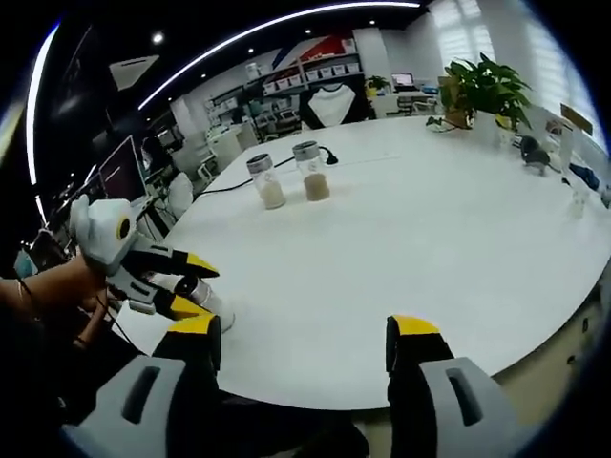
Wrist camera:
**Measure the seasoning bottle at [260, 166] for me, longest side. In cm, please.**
12.7 centimeters.

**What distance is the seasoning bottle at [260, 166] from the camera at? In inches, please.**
15.9 inches.

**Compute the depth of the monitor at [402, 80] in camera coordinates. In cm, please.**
215.8 centimeters.

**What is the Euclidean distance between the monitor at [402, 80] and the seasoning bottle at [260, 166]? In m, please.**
3.190 meters.

